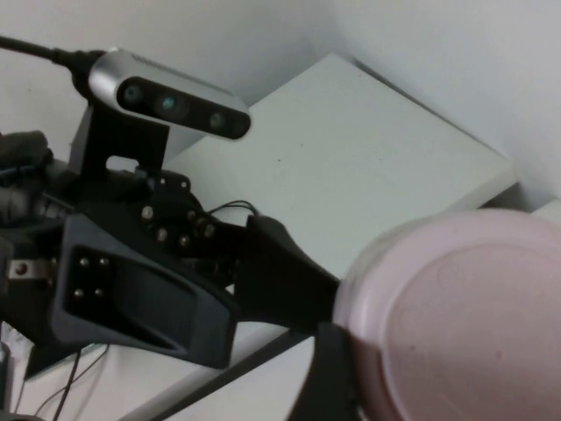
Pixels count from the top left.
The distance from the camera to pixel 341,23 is 1.013 meters.
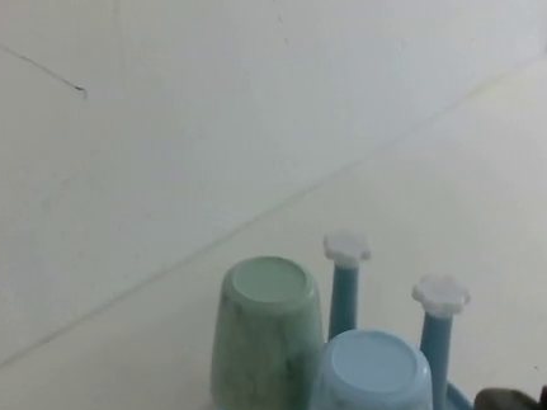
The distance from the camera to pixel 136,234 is 0.659 meters.
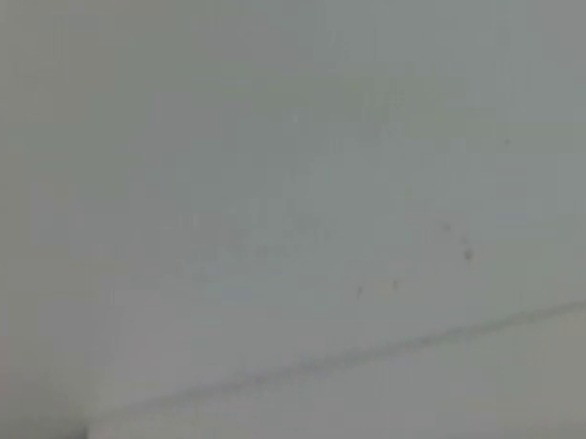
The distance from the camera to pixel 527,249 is 0.628 meters.
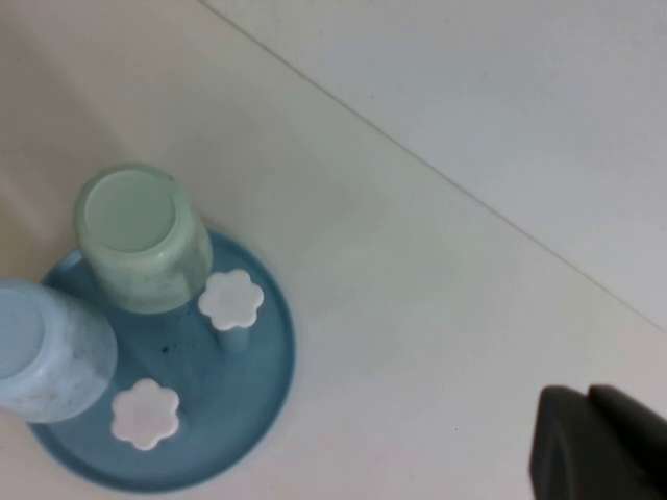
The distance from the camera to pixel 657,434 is 0.095 meters.
